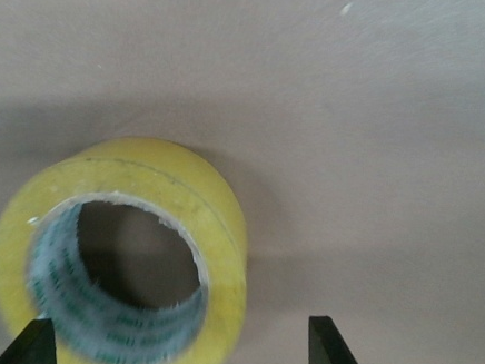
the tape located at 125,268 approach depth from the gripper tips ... 6.9 centimeters
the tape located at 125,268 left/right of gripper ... left
